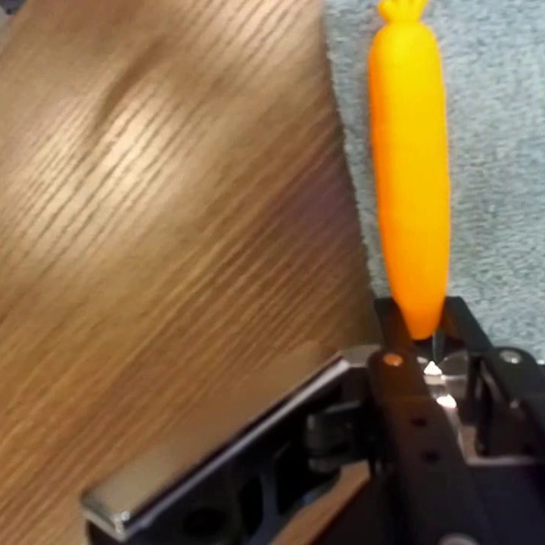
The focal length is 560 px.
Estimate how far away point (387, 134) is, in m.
0.156
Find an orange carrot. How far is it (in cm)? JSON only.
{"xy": [412, 173], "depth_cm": 15.6}
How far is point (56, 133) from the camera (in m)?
0.191
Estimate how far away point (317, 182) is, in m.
0.200
